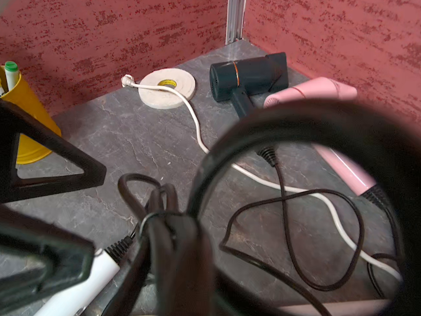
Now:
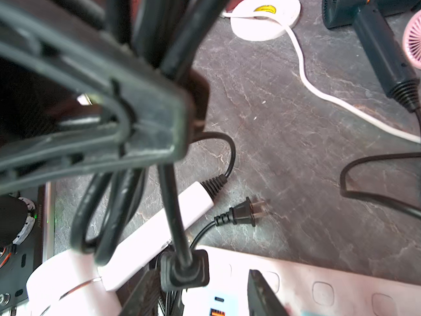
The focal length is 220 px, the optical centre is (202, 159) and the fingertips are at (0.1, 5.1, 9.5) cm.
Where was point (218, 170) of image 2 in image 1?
[128, 232]
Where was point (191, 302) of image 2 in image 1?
out of view
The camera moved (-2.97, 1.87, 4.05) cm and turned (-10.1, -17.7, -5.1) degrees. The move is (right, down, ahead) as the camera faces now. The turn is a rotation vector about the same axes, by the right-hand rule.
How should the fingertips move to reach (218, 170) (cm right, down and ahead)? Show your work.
Same point in image 1: (128, 232)
Lens distortion: small
Corrected for the turn = (128, 232) rotated by (10.1, 17.7, 5.1) degrees = (196, 185)
Parallax in x = 196 - 218 = -22 px
Pixels from centre = 196 - 202 = -6 px
Depth = (focal length * move right - pixels from centre * move ahead) / parallax = (220 * (-2.97) - (-6) * 4.05) / (-22) = (-653.4 - (-24.3)) / (-22) = -629.1 / (-22) = 28.6 cm
Right of the camera = (x - centre x) * depth / focal length = (218 - 202) * 28.6 / 220 = 2.1 cm
Down from the camera = (y - centre y) * depth / focal length = (170 - 159) * 28.6 / 220 = 1.4 cm
From the fingertips = (right, down, depth) - fingertips = (2.1, 1.4, 28.6) - (0.1, 5.1, 9.5) = (2.0, -3.7, 19.1) cm
If I closed now, would that point be between the fingertips? no
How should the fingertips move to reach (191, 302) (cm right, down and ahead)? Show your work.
Same point in image 1: out of view, so can't triangulate
Depth ≈ 19.7 cm
Right of the camera ≈ -1.1 cm
Down from the camera ≈ 12.0 cm
From the fingertips = (right, down, depth) - fingertips = (-1.1, 12.0, 19.7) - (0.1, 5.1, 9.5) = (-1.2, 6.9, 10.2) cm
If I closed now, would that point be between the fingertips? no
